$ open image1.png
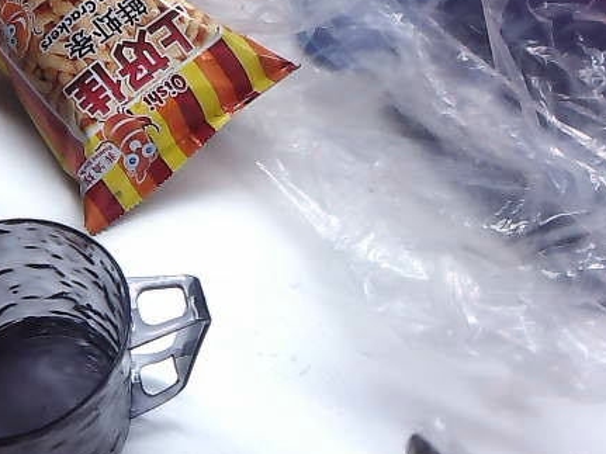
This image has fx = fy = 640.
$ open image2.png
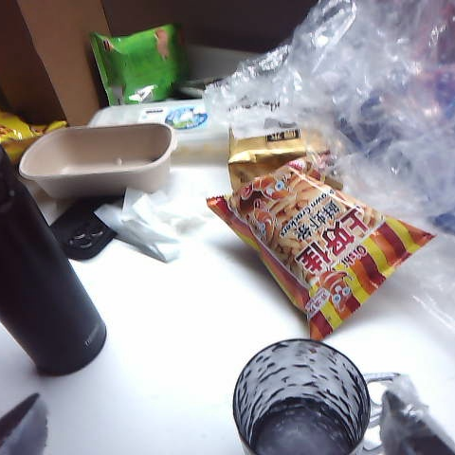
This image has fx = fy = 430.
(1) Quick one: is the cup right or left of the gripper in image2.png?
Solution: Right.
